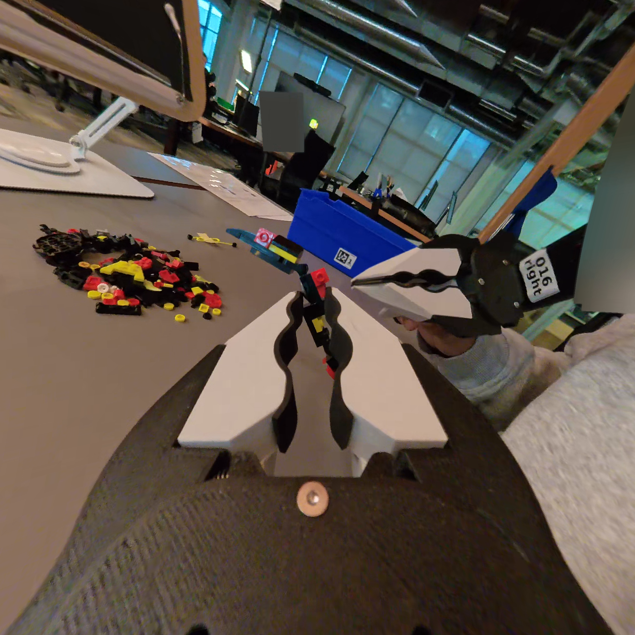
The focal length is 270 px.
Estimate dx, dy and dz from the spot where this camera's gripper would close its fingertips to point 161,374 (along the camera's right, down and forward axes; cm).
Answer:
(-10.9, 5.4, 3.3)

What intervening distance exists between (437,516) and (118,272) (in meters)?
0.281

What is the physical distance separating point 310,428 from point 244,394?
0.491ft

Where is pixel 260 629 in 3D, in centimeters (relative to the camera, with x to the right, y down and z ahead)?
(-0.8, 4.3, 3.7)

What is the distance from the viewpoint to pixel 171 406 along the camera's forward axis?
0.236ft

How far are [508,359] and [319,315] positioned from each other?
0.837ft

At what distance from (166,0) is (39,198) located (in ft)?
0.916

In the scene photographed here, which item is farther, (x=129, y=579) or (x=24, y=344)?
(x=24, y=344)

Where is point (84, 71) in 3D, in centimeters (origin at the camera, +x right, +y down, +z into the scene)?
(-22.4, -23.7, 25.6)

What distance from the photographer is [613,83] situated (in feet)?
6.378

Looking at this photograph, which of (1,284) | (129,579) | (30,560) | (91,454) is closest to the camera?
(129,579)

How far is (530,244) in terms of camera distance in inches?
194.08

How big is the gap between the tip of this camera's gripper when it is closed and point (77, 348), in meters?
0.161

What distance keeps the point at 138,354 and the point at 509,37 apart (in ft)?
16.853

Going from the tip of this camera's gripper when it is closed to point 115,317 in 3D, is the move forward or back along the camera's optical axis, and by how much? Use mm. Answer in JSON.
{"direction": "forward", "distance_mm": 54}

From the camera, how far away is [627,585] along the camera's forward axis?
0.136 meters

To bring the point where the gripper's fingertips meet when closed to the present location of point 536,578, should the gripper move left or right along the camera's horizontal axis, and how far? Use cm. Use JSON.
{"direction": "right", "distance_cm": 3.5}

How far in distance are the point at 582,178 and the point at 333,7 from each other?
4.806 meters

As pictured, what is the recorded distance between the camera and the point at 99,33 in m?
0.260

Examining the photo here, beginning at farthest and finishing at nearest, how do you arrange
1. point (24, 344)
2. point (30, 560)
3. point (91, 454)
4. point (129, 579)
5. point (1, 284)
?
1. point (1, 284)
2. point (24, 344)
3. point (91, 454)
4. point (30, 560)
5. point (129, 579)

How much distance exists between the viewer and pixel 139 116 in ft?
13.922

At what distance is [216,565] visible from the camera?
0.138 ft

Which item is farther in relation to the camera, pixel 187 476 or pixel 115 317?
pixel 115 317

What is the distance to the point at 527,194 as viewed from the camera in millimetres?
2253

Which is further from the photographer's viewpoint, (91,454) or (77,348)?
(77,348)

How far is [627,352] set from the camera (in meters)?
0.213

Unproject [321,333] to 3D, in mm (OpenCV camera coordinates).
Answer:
(3, 9, 153)
